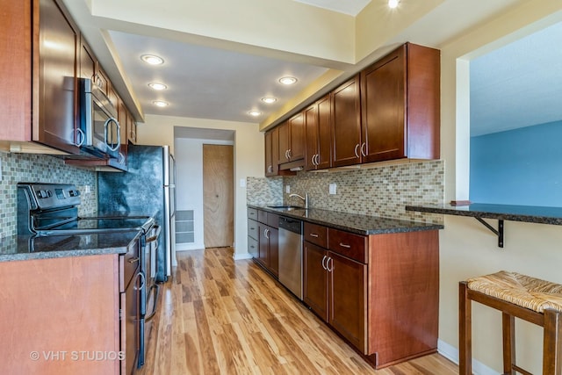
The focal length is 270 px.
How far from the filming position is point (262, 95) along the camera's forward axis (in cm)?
314

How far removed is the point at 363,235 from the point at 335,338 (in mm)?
905

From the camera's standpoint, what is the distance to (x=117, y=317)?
1.25 meters

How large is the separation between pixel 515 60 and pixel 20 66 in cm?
302

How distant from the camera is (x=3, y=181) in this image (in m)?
1.46

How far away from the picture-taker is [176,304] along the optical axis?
268cm

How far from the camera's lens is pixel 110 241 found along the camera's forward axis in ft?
4.53

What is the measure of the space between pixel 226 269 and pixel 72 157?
2.42 m

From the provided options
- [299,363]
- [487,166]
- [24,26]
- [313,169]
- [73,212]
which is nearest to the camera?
[24,26]

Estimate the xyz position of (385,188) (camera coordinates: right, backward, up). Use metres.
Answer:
(0.90, -2.34, -0.01)

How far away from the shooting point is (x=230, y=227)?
207 inches

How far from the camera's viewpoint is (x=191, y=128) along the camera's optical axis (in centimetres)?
424

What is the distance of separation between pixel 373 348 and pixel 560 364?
94cm

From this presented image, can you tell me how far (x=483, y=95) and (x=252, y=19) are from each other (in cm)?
255

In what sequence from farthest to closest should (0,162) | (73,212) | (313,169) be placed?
(313,169), (73,212), (0,162)

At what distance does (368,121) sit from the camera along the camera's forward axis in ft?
6.85

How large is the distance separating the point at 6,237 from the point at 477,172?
6.74 meters

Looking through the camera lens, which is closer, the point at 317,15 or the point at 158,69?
the point at 317,15

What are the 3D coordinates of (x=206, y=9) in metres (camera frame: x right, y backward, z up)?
(-0.45, -1.68, 1.09)

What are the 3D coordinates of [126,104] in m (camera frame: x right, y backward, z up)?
(-1.71, -3.04, 0.91)

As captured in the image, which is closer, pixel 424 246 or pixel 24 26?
pixel 24 26

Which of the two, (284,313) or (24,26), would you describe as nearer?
(24,26)

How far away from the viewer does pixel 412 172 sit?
6.82 feet
